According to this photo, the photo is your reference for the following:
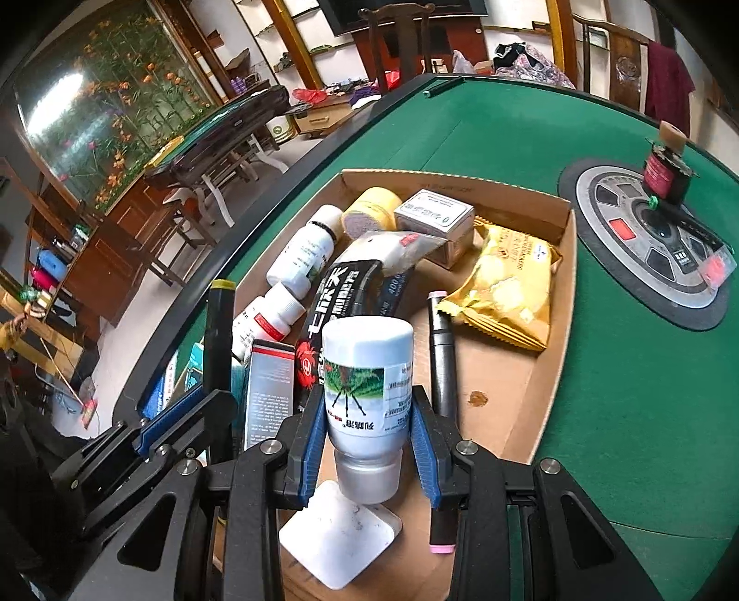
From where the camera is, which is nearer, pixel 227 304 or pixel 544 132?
pixel 227 304

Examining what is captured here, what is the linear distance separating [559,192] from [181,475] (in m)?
0.32

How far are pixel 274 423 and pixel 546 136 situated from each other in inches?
16.41

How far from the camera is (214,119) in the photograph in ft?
4.40

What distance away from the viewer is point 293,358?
0.533ft

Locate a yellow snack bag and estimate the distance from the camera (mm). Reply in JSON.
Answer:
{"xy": [506, 291], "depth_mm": 141}

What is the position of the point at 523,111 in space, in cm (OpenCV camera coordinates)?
(24.3, -32.0, 29.8)

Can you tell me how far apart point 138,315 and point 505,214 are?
8.148ft

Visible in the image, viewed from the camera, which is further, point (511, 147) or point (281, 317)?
point (511, 147)

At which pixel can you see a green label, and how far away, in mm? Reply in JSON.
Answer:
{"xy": [367, 379], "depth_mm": 93}

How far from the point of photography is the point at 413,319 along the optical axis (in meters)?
0.18

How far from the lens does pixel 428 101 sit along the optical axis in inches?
14.93

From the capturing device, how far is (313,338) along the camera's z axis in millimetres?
155

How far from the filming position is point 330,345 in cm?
9.8

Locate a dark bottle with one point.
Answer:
[668,167]

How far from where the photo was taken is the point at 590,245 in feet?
0.55

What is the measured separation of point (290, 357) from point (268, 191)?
276 millimetres

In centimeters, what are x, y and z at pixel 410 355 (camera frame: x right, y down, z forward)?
(1.7, 1.3, 10.1)

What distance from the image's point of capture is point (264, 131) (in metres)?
2.22

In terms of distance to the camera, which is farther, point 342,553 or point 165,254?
point 165,254

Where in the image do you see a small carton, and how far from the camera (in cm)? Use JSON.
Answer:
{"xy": [437, 217], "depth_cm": 16.9}

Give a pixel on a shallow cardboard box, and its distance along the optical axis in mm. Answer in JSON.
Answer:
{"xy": [554, 342], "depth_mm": 124}
